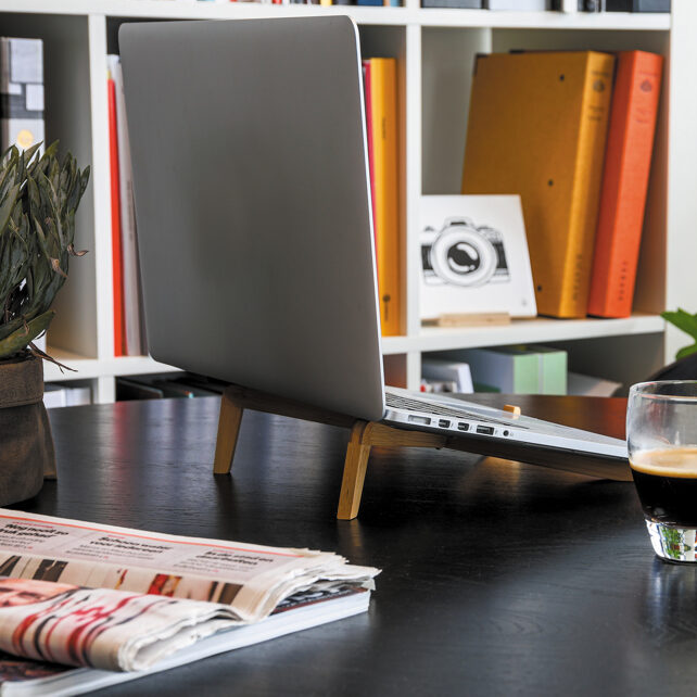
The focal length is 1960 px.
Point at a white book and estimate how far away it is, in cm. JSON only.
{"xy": [128, 223], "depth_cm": 193.2}
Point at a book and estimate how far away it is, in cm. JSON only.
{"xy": [114, 216], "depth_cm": 192.1}
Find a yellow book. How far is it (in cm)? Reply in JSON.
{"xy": [385, 186], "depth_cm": 203.0}
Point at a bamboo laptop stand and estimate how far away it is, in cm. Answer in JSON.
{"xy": [385, 439], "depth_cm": 129.4}
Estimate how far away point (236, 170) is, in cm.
133.0
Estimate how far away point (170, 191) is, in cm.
138.7
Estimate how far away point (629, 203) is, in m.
2.147
